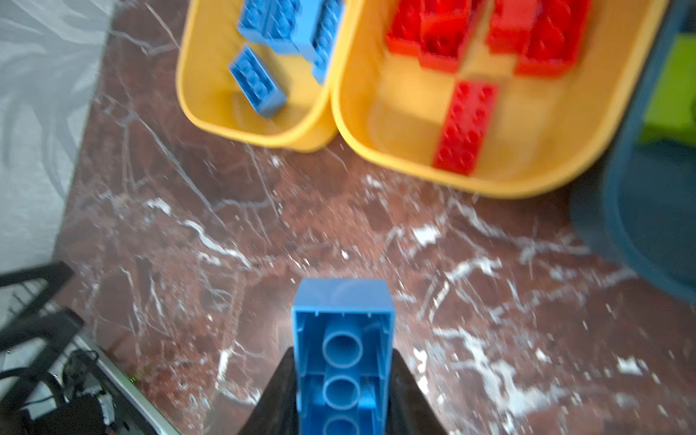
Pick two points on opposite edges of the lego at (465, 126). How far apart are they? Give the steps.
Actual size ≈ 3.0 cm
Opposite edges: (445, 120), (485, 132)
Size in pixels = √((485 - 445)² + (132 - 120)²) = 42 px
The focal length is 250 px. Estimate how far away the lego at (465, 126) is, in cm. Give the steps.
Distance = focal length × actual size / size in pixels = 250 × 3.0 / 42 = 17.9 cm
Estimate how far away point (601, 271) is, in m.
0.18
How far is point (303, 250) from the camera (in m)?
0.26
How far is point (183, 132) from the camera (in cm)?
32.3
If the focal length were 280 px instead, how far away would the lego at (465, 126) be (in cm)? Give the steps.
Distance = focal length × actual size / size in pixels = 280 × 3.0 / 42 = 20.0 cm
